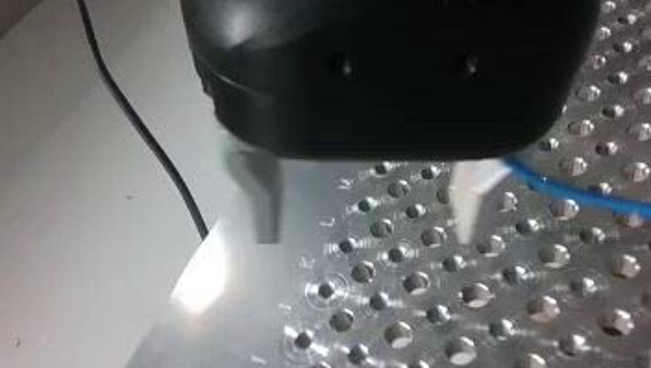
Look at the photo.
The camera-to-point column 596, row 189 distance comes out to 19.6 cm.
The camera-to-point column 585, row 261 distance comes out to 17.9 cm.
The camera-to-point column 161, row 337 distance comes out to 20.6 cm.
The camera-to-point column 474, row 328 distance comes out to 17.5 cm.
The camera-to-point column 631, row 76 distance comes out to 22.6 cm.
